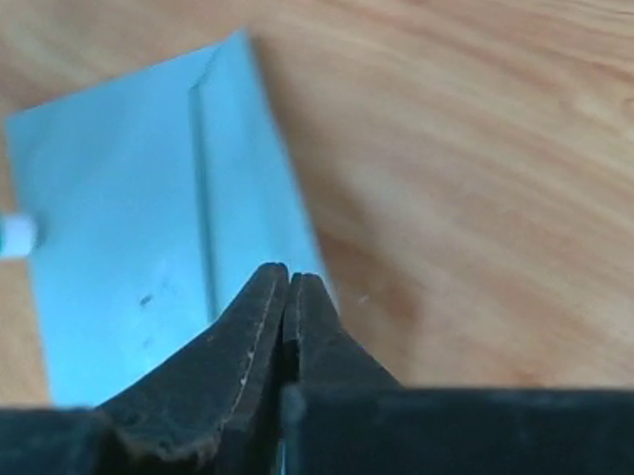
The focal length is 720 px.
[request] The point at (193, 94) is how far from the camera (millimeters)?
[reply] 287 mm
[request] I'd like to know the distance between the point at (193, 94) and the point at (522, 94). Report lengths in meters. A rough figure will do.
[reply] 0.13 m
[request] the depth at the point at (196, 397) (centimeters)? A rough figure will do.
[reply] 8 cm
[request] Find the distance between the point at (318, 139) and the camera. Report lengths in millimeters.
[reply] 271 mm
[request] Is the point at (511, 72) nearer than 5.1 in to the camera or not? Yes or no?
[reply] No
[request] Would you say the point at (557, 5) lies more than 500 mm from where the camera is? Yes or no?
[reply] No
